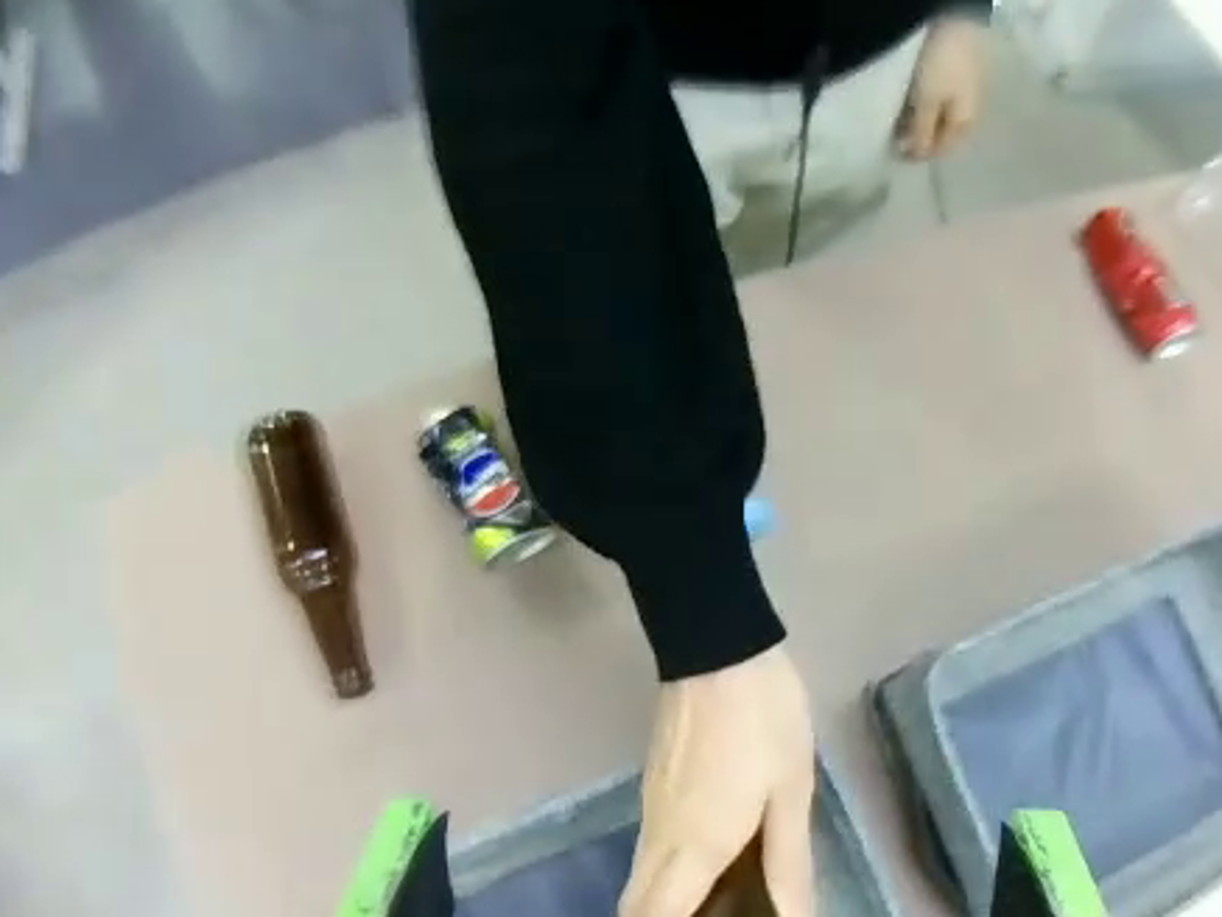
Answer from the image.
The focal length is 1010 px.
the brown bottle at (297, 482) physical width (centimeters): 5
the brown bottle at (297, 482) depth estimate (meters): 0.63
